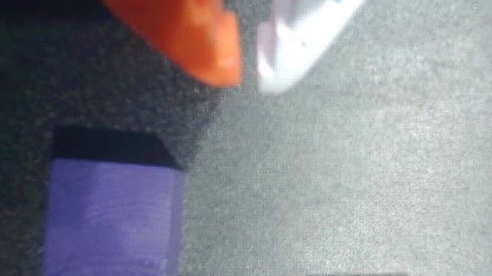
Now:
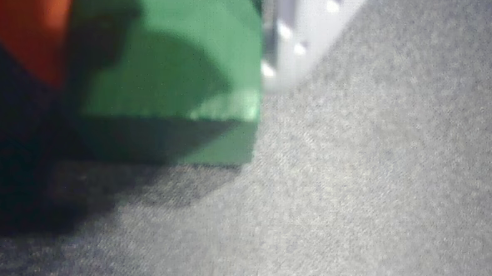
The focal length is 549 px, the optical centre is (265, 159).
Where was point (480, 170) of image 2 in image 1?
out of view
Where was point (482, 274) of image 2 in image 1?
out of view
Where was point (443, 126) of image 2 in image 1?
out of view
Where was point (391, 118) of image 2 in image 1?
out of view
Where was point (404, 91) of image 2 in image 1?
out of view
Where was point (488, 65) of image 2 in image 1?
out of view
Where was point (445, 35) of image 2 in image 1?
out of view
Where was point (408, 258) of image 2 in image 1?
out of view
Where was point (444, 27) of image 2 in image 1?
out of view
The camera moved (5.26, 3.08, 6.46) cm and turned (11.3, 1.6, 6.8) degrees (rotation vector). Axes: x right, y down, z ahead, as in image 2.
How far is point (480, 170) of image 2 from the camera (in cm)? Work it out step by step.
In image 1: out of view, so can't triangulate
Depth ≈ 4.6 cm
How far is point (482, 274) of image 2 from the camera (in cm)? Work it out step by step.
In image 1: out of view, so can't triangulate
Depth ≈ 4.4 cm
